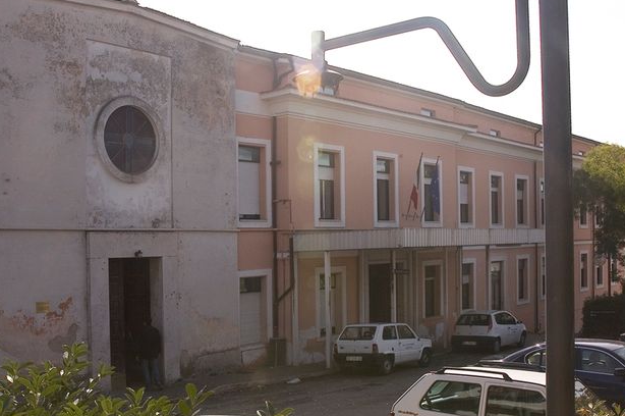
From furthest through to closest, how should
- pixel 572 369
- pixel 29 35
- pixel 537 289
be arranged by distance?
1. pixel 537 289
2. pixel 29 35
3. pixel 572 369

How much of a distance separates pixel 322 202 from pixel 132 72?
27.3ft

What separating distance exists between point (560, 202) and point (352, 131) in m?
21.7

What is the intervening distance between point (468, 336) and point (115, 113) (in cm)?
1501

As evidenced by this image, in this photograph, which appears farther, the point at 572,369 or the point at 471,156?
the point at 471,156

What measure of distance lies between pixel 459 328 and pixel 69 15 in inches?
675

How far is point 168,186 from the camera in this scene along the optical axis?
19348 mm

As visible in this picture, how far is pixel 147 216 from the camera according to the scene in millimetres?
18790

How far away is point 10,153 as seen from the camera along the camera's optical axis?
16.2 meters

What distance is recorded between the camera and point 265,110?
2251cm

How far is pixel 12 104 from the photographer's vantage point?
1628 centimetres

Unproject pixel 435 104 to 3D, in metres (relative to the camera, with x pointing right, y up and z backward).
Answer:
(5.11, 4.31, -31.40)

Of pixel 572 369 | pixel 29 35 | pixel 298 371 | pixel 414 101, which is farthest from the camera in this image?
pixel 414 101

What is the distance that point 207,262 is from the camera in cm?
2037

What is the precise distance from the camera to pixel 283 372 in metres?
21.2

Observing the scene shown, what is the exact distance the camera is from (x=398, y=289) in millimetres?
27773

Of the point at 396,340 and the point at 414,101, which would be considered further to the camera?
the point at 414,101

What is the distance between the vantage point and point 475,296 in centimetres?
3214

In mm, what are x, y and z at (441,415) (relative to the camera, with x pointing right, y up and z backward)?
(1641, -2641, -9671)

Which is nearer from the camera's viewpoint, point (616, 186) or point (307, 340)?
point (307, 340)

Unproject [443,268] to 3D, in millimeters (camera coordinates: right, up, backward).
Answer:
(5013, -2320, -28986)

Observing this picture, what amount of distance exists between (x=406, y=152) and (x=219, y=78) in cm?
952

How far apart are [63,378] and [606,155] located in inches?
1223
